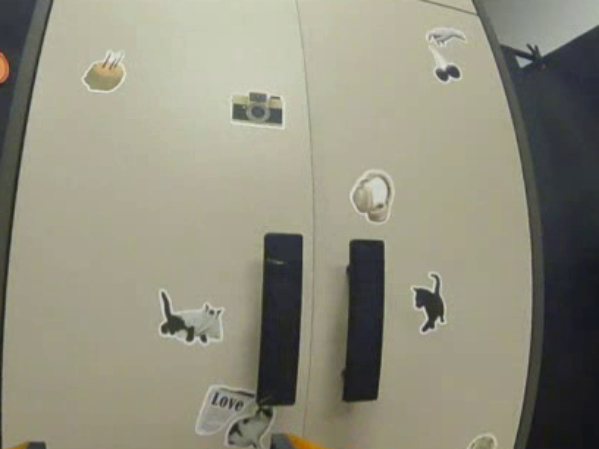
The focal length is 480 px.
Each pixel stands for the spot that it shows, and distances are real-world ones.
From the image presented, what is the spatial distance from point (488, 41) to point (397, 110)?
204mm

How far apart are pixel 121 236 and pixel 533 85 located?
3.709 ft

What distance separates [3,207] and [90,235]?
0.265 ft

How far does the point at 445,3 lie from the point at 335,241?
38.3cm

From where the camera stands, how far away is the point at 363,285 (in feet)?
1.19

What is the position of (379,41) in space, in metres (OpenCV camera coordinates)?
(0.096, -0.216, 0.466)

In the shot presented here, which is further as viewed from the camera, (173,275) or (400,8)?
(400,8)

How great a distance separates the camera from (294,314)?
342mm

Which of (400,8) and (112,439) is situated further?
(400,8)

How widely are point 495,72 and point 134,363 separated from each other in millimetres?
514

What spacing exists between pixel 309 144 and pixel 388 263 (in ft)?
0.45

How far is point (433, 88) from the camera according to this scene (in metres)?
0.47

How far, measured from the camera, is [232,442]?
34.4cm

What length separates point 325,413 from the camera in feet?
1.21

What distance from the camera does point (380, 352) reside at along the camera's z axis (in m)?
0.35

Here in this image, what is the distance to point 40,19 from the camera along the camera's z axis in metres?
0.38

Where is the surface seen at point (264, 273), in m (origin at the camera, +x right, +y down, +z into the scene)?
(-0.025, 0.041, 0.341)

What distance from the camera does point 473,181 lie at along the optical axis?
45.2 centimetres

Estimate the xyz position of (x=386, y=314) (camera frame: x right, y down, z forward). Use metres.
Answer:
(0.078, 0.086, 0.398)

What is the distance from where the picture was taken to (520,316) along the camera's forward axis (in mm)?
444

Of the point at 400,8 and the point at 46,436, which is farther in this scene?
the point at 400,8
